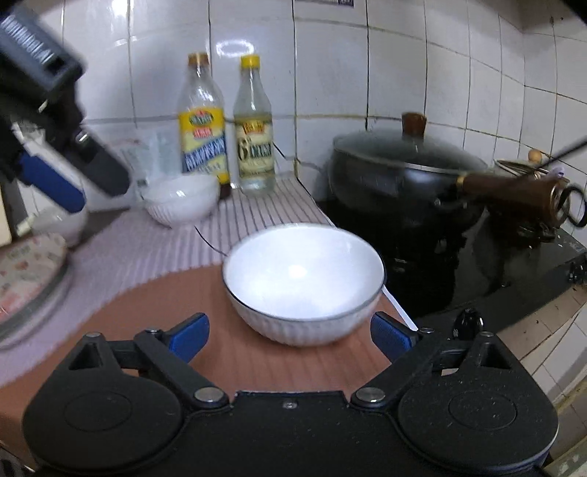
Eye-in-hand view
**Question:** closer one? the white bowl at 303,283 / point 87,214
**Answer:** It's the white bowl at 303,283.

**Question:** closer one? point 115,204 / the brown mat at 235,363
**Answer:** It's the brown mat at 235,363.

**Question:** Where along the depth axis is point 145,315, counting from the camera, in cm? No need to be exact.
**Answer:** Estimated at 21 centimetres.

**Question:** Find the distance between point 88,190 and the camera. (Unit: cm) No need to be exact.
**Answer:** It's roughly 43 centimetres from the lens.

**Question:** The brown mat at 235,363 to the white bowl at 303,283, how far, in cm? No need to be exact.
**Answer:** Best guess: 9 centimetres.

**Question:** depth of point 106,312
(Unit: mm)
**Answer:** I'd estimate 212 millimetres.

